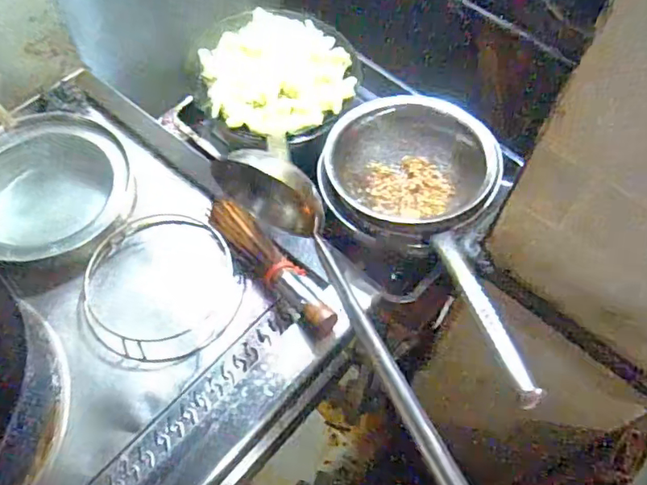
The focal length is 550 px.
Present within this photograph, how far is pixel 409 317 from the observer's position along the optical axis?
888 mm

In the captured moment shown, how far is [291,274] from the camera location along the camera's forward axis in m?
0.834

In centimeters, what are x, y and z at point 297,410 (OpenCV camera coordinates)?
(-4.7, 30.5, 99.2)

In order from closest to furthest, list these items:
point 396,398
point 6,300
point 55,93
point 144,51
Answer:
point 396,398
point 6,300
point 55,93
point 144,51

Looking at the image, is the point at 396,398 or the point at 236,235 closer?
the point at 396,398

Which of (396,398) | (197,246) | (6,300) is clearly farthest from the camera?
(197,246)

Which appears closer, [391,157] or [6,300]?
[6,300]

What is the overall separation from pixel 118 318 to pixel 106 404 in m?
0.134

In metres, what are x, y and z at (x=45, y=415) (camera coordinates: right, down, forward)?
(-0.387, 0.241, 0.751)

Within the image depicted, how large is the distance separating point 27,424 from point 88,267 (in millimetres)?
244

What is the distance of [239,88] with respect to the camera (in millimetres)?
928

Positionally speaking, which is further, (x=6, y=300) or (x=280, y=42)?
(x=280, y=42)

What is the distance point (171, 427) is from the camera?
75.9cm

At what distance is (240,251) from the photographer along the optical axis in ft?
2.895

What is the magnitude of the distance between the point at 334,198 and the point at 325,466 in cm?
91.4

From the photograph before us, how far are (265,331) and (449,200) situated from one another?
0.356 meters

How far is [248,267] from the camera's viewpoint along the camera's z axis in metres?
0.884

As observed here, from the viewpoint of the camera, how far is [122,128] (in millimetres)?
1080

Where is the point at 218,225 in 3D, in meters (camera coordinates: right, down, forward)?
(-0.171, -0.028, 0.898)

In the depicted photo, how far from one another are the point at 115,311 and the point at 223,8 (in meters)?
0.822

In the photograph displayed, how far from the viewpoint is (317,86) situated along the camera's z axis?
0.955 m

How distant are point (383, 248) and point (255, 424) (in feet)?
1.075

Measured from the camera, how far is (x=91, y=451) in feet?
2.414
